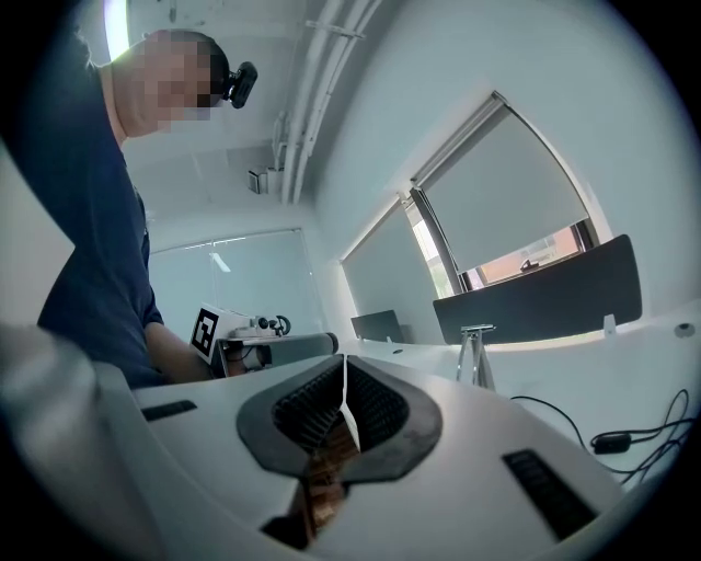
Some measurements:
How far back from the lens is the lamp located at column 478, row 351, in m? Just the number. 0.227
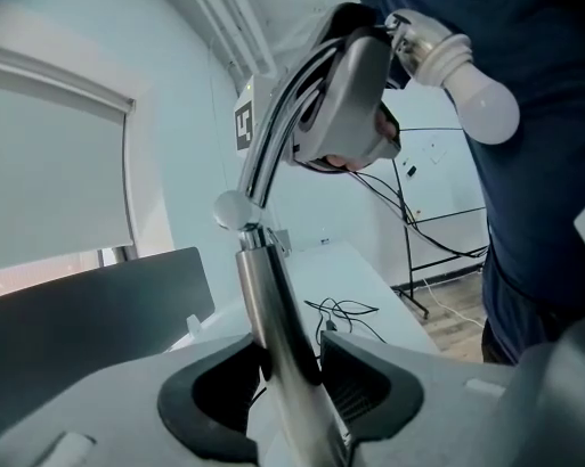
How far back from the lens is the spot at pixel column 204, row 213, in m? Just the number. 0.753
